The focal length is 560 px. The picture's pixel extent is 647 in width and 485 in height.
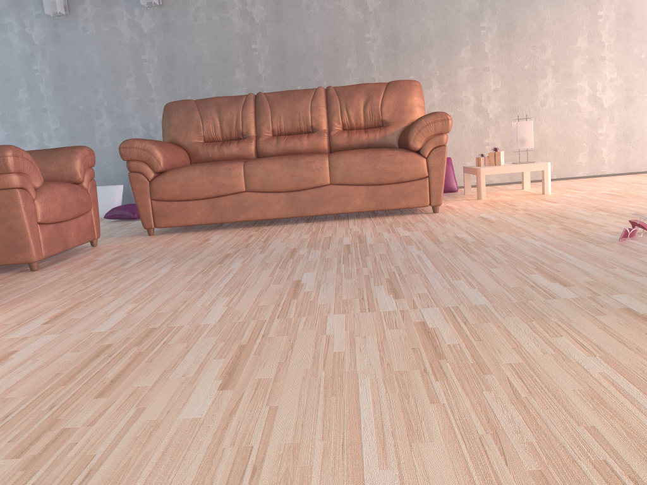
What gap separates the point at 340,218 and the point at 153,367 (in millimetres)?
2633

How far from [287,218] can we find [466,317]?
107 inches

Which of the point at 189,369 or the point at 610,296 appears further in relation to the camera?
the point at 610,296

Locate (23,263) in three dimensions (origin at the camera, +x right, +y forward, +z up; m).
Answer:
(-1.48, 2.77, -0.10)

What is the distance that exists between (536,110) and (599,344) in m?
4.46

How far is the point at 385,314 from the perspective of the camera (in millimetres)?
1585

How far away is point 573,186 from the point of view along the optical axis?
4.64m

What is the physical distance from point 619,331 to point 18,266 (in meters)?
2.87

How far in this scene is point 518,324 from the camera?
55.4 inches

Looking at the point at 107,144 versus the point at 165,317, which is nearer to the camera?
the point at 165,317

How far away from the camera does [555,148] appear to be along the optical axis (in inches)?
208

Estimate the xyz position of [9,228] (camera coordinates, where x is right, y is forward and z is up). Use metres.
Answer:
(-1.52, 2.70, 0.07)

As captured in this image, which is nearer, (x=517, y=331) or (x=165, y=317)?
(x=517, y=331)

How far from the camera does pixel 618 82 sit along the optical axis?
5.15m

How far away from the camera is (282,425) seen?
0.99m

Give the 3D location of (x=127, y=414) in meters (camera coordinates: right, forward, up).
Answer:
(-0.38, 1.09, -0.33)

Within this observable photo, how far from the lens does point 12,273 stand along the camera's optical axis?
2.80m

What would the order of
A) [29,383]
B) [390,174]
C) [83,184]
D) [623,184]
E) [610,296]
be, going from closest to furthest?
[29,383] < [610,296] < [83,184] < [390,174] < [623,184]

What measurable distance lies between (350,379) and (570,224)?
2.07 metres

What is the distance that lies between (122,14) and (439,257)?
4.33 m

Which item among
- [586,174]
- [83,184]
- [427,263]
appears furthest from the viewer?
[586,174]

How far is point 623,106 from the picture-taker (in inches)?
204

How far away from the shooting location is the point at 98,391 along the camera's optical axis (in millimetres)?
1217
